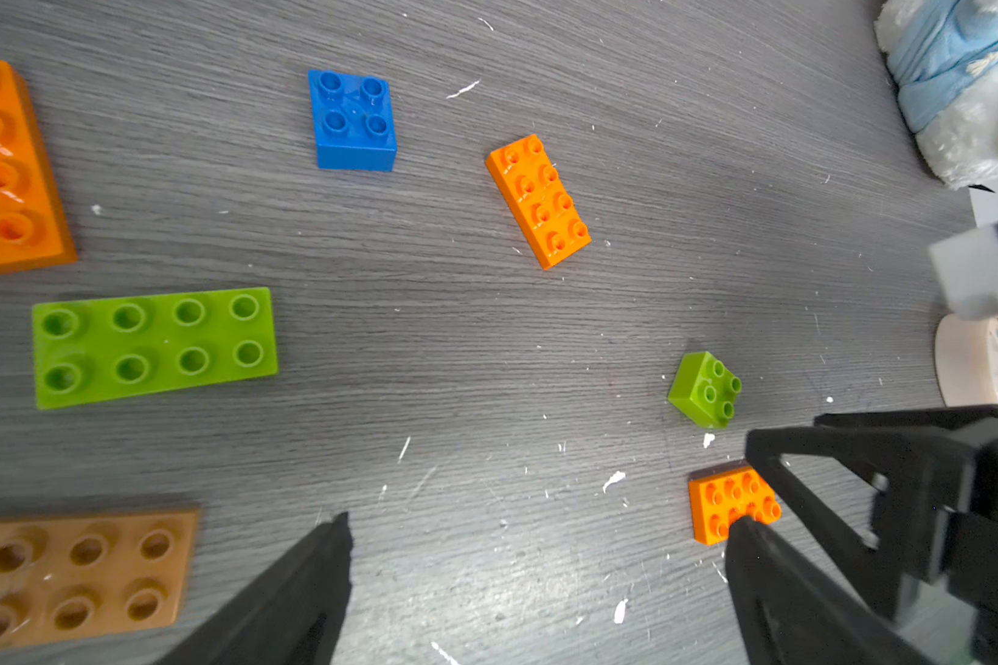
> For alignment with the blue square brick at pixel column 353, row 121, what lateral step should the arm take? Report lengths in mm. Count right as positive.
-75
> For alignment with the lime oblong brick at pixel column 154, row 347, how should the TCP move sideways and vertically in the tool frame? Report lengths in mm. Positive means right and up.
-128, 17
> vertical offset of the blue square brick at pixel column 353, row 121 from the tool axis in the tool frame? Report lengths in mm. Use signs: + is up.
80
